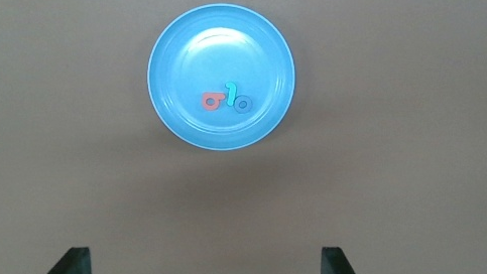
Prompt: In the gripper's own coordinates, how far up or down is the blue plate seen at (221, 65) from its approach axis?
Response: 8.7 centimetres up

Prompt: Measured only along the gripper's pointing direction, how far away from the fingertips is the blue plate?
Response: roughly 38.6 centimetres

